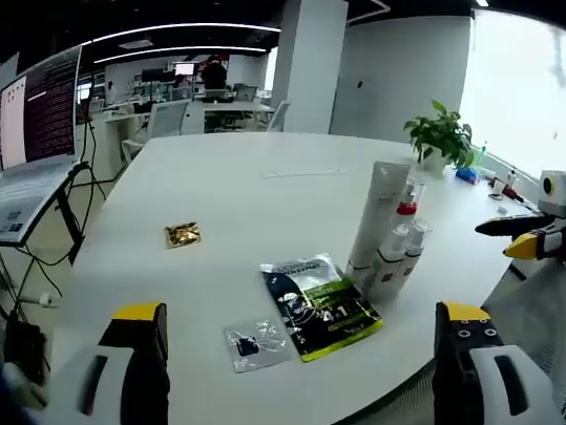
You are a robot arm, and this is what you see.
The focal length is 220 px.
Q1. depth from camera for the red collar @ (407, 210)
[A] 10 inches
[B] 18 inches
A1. [A] 10 inches

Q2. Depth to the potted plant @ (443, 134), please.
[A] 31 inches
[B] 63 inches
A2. [A] 31 inches

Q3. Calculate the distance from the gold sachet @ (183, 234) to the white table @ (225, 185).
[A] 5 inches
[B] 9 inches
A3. [B] 9 inches

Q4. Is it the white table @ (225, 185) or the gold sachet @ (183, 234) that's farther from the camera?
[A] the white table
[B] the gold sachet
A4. [A] the white table

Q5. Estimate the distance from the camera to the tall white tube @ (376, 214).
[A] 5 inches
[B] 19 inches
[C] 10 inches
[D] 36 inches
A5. [C] 10 inches

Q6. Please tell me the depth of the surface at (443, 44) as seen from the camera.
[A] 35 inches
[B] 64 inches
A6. [B] 64 inches

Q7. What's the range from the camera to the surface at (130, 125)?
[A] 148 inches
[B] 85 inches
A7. [B] 85 inches

